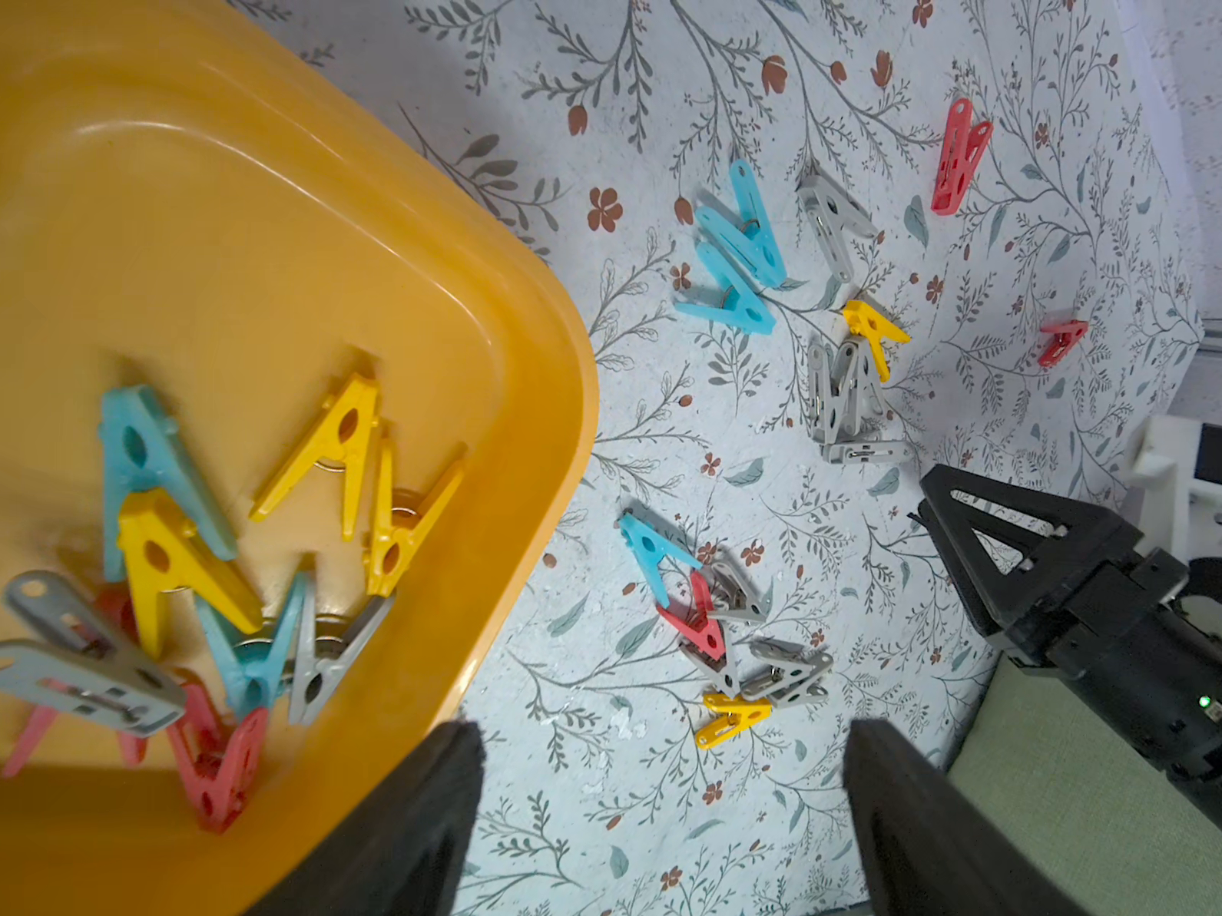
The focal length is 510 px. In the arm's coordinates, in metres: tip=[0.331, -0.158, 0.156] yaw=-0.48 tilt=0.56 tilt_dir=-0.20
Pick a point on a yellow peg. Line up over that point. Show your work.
Yellow peg: at (171, 561)
Going straight down, the gripper lands at: (535, 544)
Error right in the picture ≈ -0.098 m
Error up in the picture ≈ 0.002 m
Picture right, in the arm's axes = (cos(yaw), sin(yaw)) = (cos(-0.48), sin(-0.48)) = (0.887, -0.462)
Picture up, in the arm's axes = (-sin(yaw), cos(yaw)) = (0.462, 0.887)
Move = error right · picture right + error up · picture up = -0.098 · (0.887, -0.462) + 0.002 · (0.462, 0.887) = (-0.086, 0.047) m
Goal = tip + move = (0.331, -0.158) + (-0.086, 0.047) = (0.245, -0.111) m
Distance to move = √((-0.086)² + 0.047²) = 0.098 m
Already lined up (within 0.02 m)? 0.098 ≥ 0.02, so no
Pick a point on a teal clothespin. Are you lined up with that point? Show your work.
Teal clothespin: at (647, 545)
Going straight down, the gripper lands at: (535, 544)
Error right in the picture ≈ 0.071 m
Error up in the picture ≈ -0.046 m
Picture right, in the arm's axes = (cos(yaw), sin(yaw)) = (cos(-0.48), sin(-0.48)) = (0.887, -0.462)
Picture up, in the arm's axes = (-sin(yaw), cos(yaw)) = (0.462, 0.887)
Move = error right · picture right + error up · picture up = 0.071 · (0.887, -0.462) + (-0.046) · (0.462, 0.887) = (0.042, -0.074) m
Goal = tip + move = (0.331, -0.158) + (0.042, -0.074) = (0.373, -0.232) m
Distance to move = √(0.042² + (-0.074)²) = 0.085 m
Lined up (within 0.02 m)? 0.085 ≥ 0.02, so no
